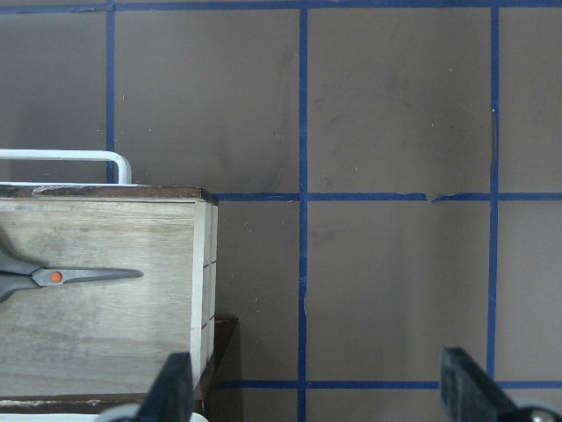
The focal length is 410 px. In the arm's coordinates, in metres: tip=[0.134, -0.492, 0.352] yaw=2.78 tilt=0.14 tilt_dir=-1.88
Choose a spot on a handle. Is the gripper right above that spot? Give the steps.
Handle: pixel (6, 154)
Going straight down, the gripper lands at: (297, 268)
Offset right in the image ≈ -0.268 m
Offset up in the image ≈ 0.124 m
Image right, in the arm's axes = (cos(yaw), sin(yaw)) = (cos(2.78), sin(2.78)) = (-0.935, 0.354)
Image up, in the arm's axes = (-sin(yaw), cos(yaw)) = (-0.354, -0.935)
Move = offset right × image right + offset up × image up = -0.268 × (-0.935, 0.354) + 0.124 × (-0.354, -0.935) = (0.207, -0.211) m
Target = tip + move = (0.134, -0.492) + (0.207, -0.211) = (0.341, -0.703) m
Length of the move = √(0.207² + (-0.211)²) = 0.296 m
Lined up (within 0.02 m)? 0.296 ≥ 0.02, so no
